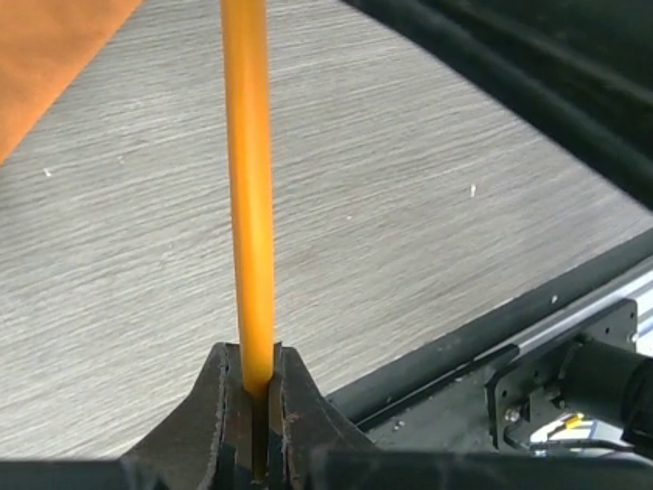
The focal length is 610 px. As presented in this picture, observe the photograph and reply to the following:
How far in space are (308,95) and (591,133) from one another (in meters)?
0.30

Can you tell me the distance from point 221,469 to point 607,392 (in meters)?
0.48

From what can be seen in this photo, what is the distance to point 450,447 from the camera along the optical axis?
1.539 feet

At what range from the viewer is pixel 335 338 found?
1.260 ft

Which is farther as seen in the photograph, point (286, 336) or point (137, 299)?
point (286, 336)

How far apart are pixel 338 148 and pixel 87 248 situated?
0.16 metres

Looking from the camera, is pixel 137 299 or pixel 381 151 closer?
pixel 137 299

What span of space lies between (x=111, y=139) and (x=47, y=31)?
0.06 meters

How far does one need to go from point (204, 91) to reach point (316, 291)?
0.441 ft

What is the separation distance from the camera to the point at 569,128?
5.1 centimetres

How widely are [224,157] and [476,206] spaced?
0.667 feet

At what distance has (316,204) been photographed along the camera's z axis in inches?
14.16

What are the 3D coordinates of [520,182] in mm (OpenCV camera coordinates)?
(142, -45, 470)

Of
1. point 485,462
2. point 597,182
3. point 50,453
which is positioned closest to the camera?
point 485,462

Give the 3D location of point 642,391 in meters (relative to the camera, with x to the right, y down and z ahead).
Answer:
(0.233, 0.108, 0.465)

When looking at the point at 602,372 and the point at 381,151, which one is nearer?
the point at 381,151

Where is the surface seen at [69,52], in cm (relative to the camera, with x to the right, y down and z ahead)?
(-10.7, -8.0, 24.8)

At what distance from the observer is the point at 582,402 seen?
1.658 ft

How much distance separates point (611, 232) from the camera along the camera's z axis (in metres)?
0.56

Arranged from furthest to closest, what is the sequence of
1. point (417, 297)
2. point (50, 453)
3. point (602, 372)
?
point (602, 372), point (417, 297), point (50, 453)

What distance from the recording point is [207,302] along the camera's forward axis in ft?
1.07

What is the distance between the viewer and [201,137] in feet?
1.01

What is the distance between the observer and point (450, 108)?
1.355 ft
